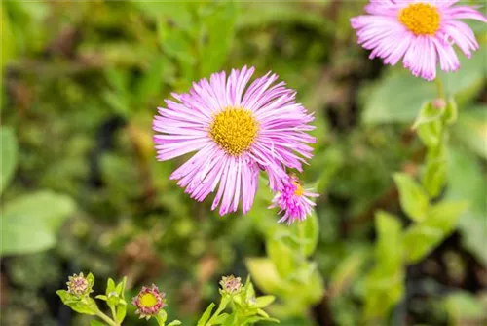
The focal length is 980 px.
### Distance of the green leaf at [385, 268] relative to the aster flower at [233, 137]? Report lengths in centimeters. A rough figure will do. Tell me briefly.
11 centimetres or so.

### Which is farther from the spot the photo was taken from, the green leaf at [385, 268] or the yellow flower center at [234, 130]? Answer in a sentence.
I'd go with the green leaf.

### Along the viewing direction, how far away is the partially open flower at [293, 201]? Report lengths in centimeters. A rough figure will do. Tell me briefly.
About 23 centimetres.

### Range to the spot at pixel [72, 31]? Report lengths in centimeters. A rough figure will do. Tell me briefly.
42 centimetres or so.

